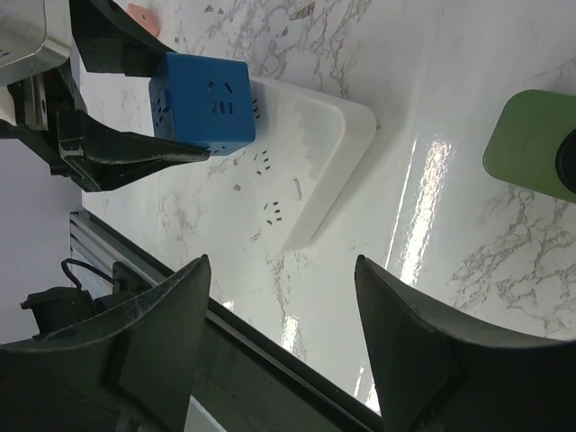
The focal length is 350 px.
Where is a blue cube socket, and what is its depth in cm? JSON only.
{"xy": [201, 96], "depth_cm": 23.4}
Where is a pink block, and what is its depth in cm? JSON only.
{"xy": [140, 13], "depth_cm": 40.9}
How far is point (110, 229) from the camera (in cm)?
59.3
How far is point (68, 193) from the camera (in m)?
0.681
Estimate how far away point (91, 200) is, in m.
0.617
